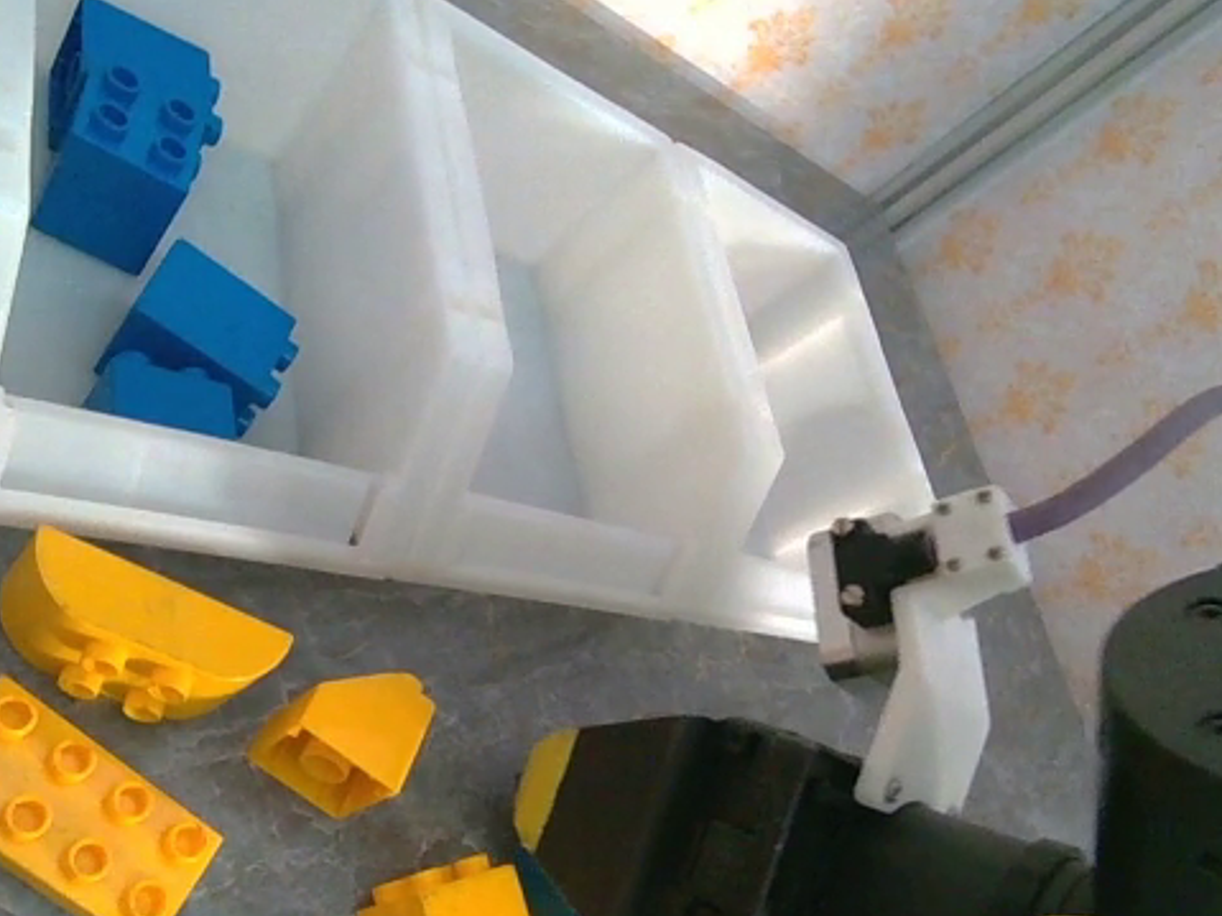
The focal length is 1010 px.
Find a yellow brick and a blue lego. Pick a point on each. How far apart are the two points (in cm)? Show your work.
Yellow brick: at (16, 779), depth ≈ 21.7 cm
Blue lego: at (197, 315), depth ≈ 26.5 cm
Difference in the image plane ≈ 11.7 cm
Depth difference = 26.5 - 21.7 = 4.8 cm
Total distance = √(difference in the image plane² + depth difference²) = √(11.7² + 4.8²) = 12.6 cm
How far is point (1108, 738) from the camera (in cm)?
15.2
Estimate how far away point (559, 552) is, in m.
0.312
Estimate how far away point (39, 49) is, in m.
0.283
